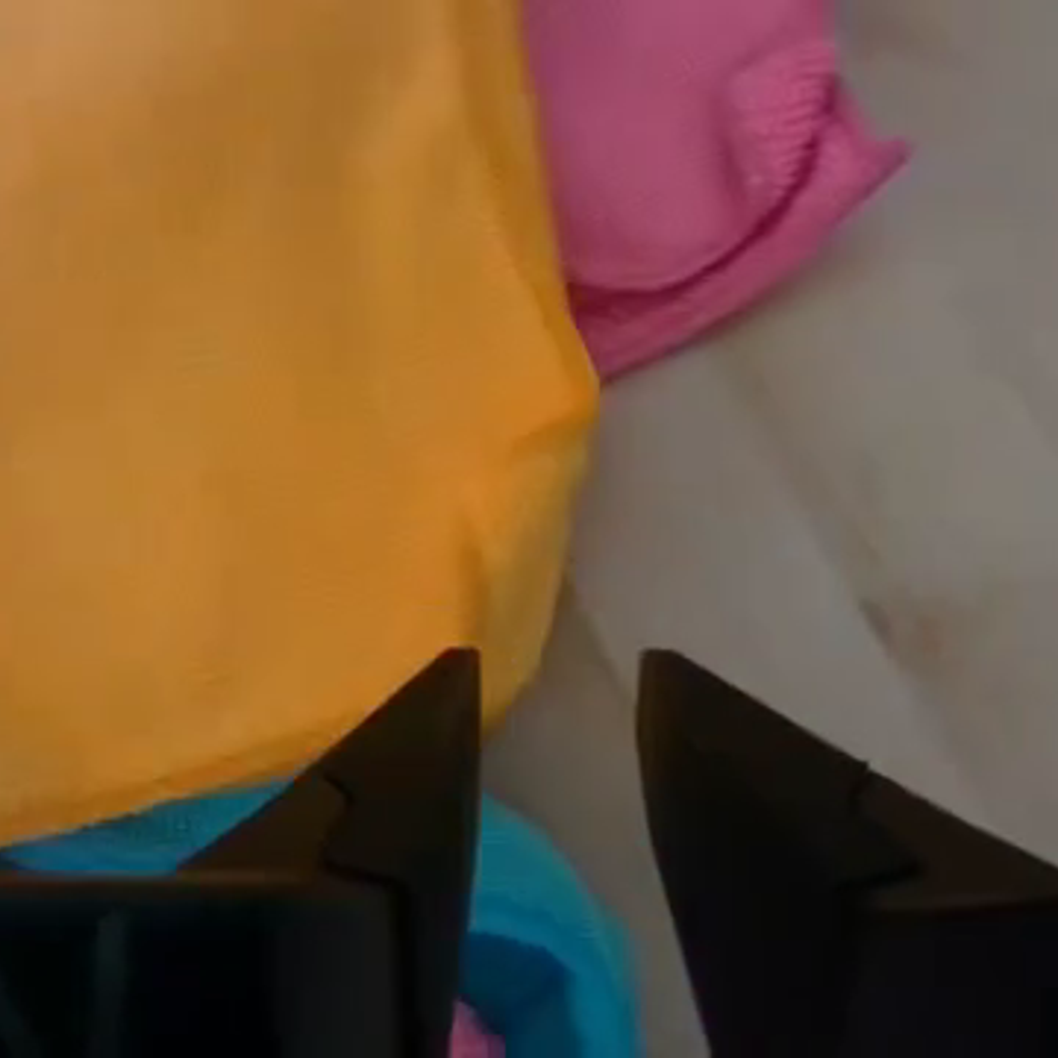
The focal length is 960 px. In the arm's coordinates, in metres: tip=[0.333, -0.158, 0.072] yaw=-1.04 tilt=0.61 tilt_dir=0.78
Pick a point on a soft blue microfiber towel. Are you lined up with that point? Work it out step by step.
Soft blue microfiber towel: at (545, 953)
Where the gripper would land if lowered vertically: (610, 727)
Gap right in the image ≈ -0.010 m
Gap up in the image ≈ -0.035 m
Image right, in the arm's axes = (cos(yaw), sin(yaw)) = (cos(-1.04), sin(-1.04)) = (0.506, -0.862)
Image up, in the arm's axes = (-sin(yaw), cos(yaw)) = (0.862, 0.506)
Move = gap right × image right + gap up × image up = -0.010 × (0.506, -0.862) + (-0.035) × (0.862, 0.506) = (-0.035, -0.009) m
New position = tip + move = (0.333, -0.158) + (-0.035, -0.009) = (0.298, -0.167) m
Length of the move = √((-0.035)² + (-0.009)²) = 0.036 m
Lined up (within 0.02 m)? 0.036 ≥ 0.02, so no
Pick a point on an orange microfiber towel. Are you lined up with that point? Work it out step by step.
Orange microfiber towel: at (101, 442)
Where the gripper would land if lowered vertically: (610, 727)
Gap right in the image ≈ -0.086 m
Gap up in the image ≈ 0.049 m
Image right, in the arm's axes = (cos(yaw), sin(yaw)) = (cos(-1.04), sin(-1.04)) = (0.506, -0.862)
Image up, in the arm's axes = (-sin(yaw), cos(yaw)) = (0.862, 0.506)
Move = gap right × image right + gap up × image up = -0.086 × (0.506, -0.862) + 0.049 × (0.862, 0.506) = (-0.001, 0.099) m
New position = tip + move = (0.333, -0.158) + (-0.001, 0.099) = (0.332, -0.059) m
Length of the move = √((-0.001)² + 0.099²) = 0.099 m
Lined up (within 0.02 m)? 0.099 ≥ 0.02, so no
